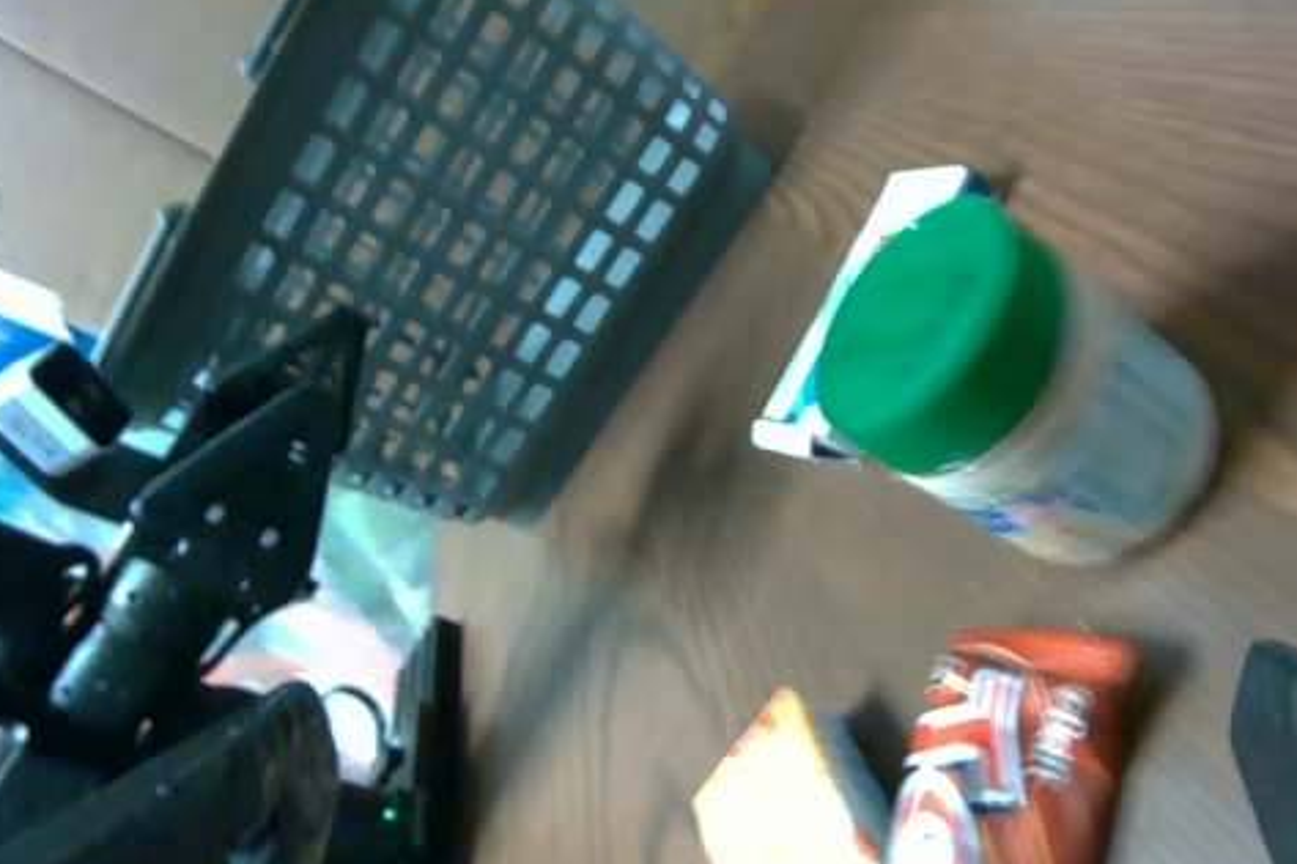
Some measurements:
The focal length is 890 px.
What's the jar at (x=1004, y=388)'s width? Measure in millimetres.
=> Around 62 millimetres
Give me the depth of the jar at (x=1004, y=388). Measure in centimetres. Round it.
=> Around 19 centimetres
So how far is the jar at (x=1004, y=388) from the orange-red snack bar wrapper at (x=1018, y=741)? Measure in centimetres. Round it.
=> Around 8 centimetres
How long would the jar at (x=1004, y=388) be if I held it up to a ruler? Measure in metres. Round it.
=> Around 0.10 metres
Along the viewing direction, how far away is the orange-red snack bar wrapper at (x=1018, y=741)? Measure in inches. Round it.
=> Around 8 inches
